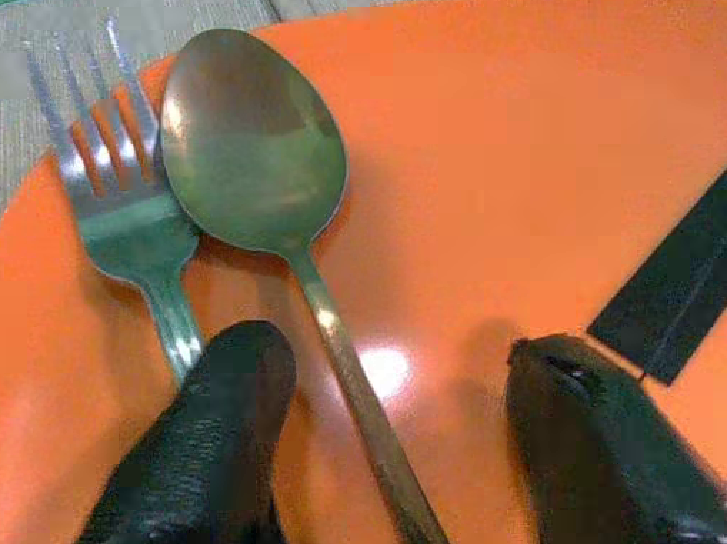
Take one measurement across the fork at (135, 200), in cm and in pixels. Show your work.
Physical span ≈ 2.0 cm
Opposite edges: (75, 222), (169, 188)
Span in the image = sqrt((169 - 75)^2 + (222 - 188)^2) = 100 px
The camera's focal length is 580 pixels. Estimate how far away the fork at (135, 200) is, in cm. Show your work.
Distance from the camera = focal length * physical span / span in the image = 580 * 2.0 / 100 = 11.6 cm
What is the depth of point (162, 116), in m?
0.122
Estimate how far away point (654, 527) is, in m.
0.060
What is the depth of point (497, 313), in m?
0.117
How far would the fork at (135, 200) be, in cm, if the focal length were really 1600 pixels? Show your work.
Distance from the camera = focal length * physical span / span in the image = 1600 * 2.0 / 100 = 32.0 cm
